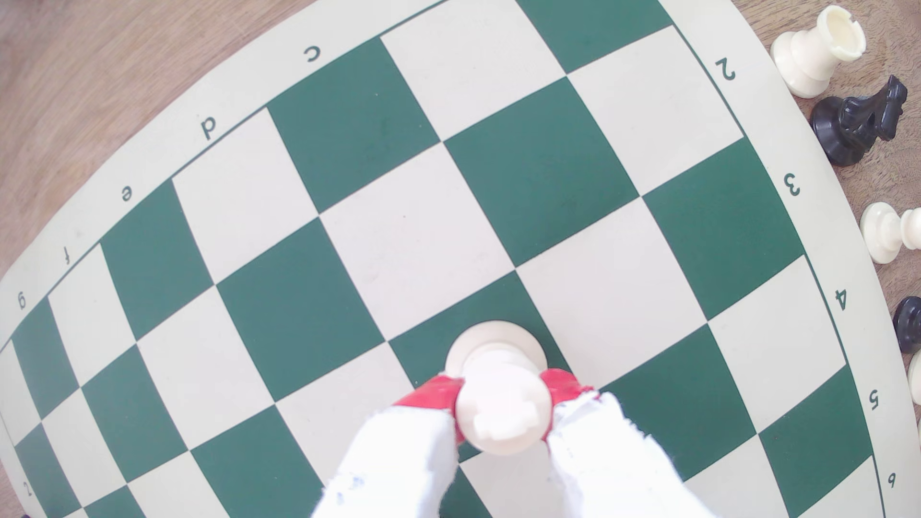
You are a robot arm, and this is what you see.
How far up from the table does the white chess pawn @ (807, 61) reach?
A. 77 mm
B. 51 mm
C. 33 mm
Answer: C
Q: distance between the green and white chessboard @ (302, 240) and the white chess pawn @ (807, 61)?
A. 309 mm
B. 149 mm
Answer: B
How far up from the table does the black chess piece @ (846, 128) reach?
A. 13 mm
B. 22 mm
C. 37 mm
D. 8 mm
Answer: C
